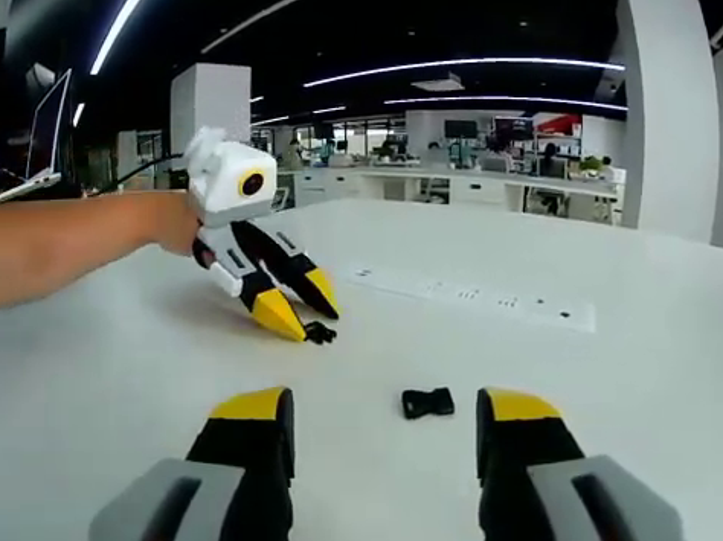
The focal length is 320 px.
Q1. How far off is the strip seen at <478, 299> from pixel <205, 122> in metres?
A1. 4.75

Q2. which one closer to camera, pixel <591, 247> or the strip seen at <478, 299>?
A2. strip seen at <478, 299>

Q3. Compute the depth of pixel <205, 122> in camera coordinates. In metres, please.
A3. 3.85

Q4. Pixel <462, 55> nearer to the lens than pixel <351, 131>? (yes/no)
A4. Yes.

